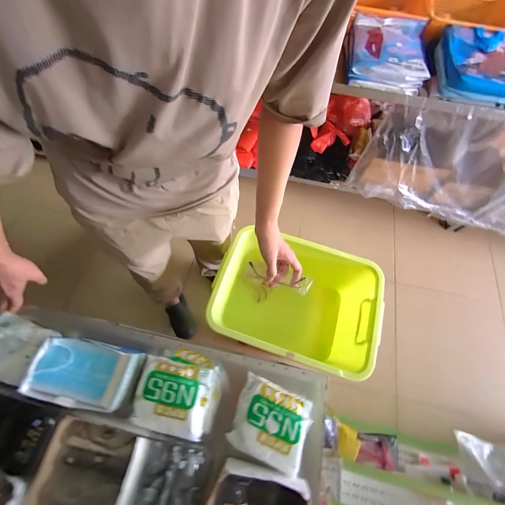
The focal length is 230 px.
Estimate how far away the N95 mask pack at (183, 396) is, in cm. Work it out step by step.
Endpoints: (191, 351), (166, 435)
Real span ≈ 17.4 cm
Span in the image = √((191 - 166)² + (435 - 351)²) = 88 px
Depth = focal length · real span / span in the image = 230 · 17.4 / 88 = 45.5 cm
